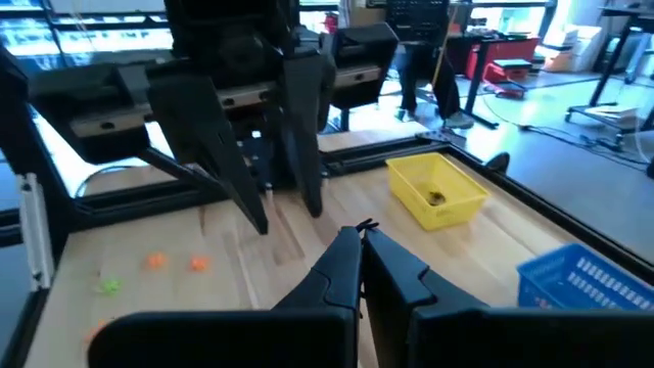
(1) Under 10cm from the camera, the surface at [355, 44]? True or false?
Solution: False
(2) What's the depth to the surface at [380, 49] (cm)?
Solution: 19.7cm
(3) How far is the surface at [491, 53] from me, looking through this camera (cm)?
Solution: 349.3cm
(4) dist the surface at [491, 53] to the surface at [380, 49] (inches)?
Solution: 153.7in
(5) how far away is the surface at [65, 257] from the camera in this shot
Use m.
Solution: 0.460m
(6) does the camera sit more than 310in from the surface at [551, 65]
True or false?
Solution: False
